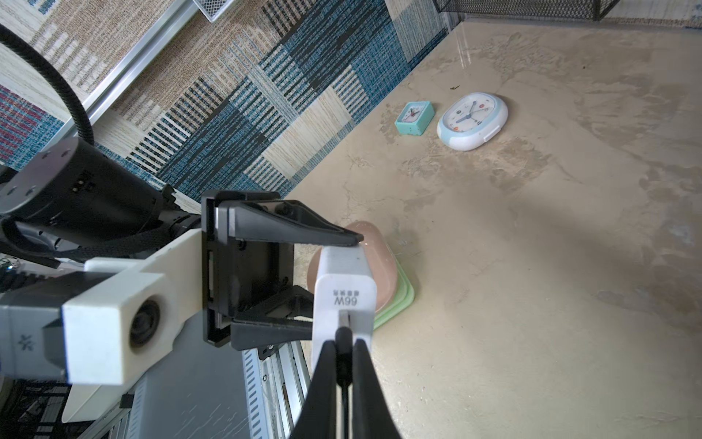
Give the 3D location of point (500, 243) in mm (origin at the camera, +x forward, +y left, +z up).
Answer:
(340, -211, -33)

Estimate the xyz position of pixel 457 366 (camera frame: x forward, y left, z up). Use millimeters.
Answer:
(301, -135, -170)

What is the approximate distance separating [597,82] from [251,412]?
0.75m

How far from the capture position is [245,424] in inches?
16.74

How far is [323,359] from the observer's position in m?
0.08

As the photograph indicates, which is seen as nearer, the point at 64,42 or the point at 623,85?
the point at 623,85

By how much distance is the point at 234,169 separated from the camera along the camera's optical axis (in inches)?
26.61

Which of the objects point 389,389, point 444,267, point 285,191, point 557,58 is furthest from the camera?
point 285,191

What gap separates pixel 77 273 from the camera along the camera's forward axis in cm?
10.9

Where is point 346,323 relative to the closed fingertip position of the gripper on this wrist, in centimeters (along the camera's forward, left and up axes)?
(1.2, 0.1, 0.8)

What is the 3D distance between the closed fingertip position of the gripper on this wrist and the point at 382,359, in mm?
297

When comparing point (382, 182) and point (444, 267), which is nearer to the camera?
point (444, 267)

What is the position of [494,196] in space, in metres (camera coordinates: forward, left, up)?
(0.374, -0.224, 0.029)

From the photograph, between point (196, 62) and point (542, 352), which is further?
point (196, 62)

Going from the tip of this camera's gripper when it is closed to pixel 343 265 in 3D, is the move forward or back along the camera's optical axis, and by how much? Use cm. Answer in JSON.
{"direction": "forward", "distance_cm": 2.7}

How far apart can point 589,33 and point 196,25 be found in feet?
2.36

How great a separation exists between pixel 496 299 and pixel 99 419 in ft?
3.23

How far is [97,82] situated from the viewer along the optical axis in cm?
47.6

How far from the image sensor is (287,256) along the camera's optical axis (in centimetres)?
20.9

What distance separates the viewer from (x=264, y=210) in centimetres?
15.6

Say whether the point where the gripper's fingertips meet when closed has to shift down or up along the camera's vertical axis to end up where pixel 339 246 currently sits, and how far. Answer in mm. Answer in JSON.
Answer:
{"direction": "up", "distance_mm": 34}

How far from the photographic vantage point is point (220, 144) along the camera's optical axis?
0.63 metres

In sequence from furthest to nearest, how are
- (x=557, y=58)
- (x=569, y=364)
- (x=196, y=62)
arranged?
(x=196, y=62) → (x=557, y=58) → (x=569, y=364)

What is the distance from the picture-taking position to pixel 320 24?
1.869 feet

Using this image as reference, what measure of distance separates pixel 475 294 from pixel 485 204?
131 millimetres

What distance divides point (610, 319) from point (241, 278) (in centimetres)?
35.4

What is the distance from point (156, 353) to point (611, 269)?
403 millimetres
